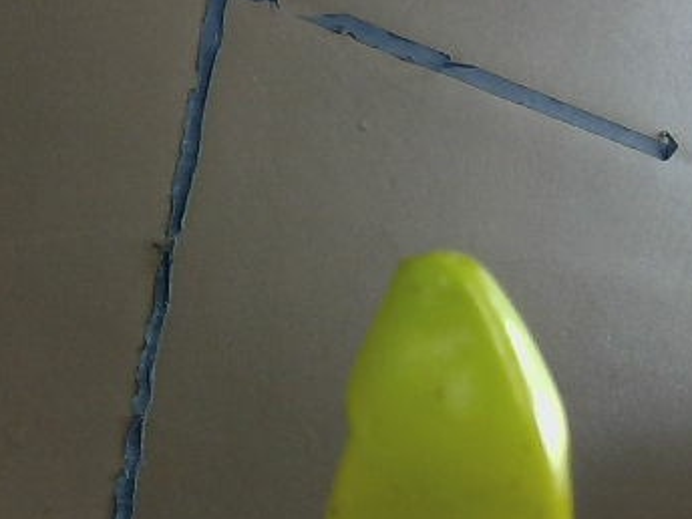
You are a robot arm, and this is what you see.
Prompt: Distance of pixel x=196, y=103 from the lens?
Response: 35 centimetres

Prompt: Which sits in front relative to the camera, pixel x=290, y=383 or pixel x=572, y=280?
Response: Pixel x=290, y=383

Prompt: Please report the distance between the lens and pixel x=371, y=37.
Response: 40 centimetres

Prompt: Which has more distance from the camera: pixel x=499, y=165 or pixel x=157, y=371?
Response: Pixel x=499, y=165

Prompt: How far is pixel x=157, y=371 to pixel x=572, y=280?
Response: 24 centimetres

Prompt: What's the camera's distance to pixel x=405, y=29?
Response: 42 centimetres

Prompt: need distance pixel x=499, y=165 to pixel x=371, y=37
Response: 10 centimetres

